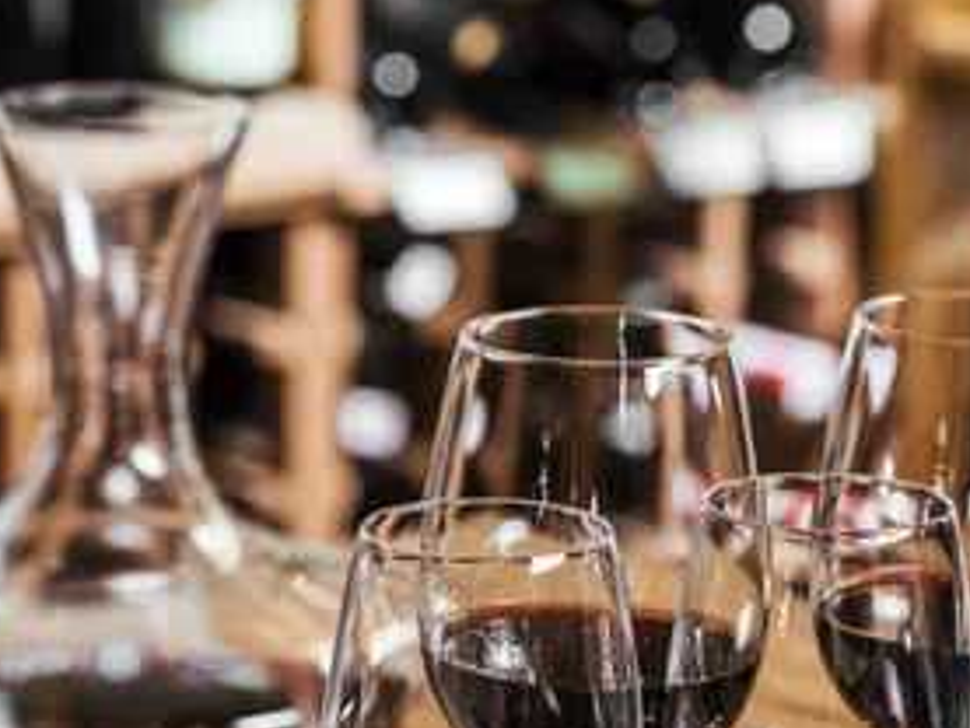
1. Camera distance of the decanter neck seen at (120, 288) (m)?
About 1.44 meters.
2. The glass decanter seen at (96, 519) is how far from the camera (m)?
About 1.47 meters.
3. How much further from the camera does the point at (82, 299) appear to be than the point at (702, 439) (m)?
About 0.25 meters.
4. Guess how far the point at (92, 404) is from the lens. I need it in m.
About 1.46 meters.
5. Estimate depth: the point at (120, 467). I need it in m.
About 1.46 meters.
